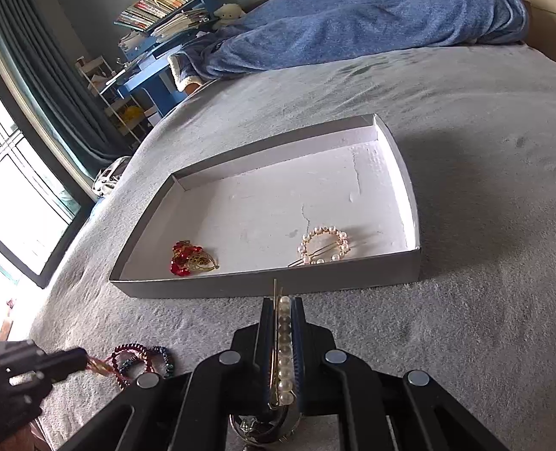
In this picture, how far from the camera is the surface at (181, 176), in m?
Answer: 0.361 metres.
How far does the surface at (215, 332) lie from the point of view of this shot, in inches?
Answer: 7.4 inches.
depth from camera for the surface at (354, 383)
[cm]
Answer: 6.3 centimetres.
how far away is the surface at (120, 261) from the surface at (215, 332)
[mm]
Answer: 153 millimetres.
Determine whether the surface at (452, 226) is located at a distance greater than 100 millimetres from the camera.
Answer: Yep.
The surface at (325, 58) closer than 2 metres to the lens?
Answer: Yep.
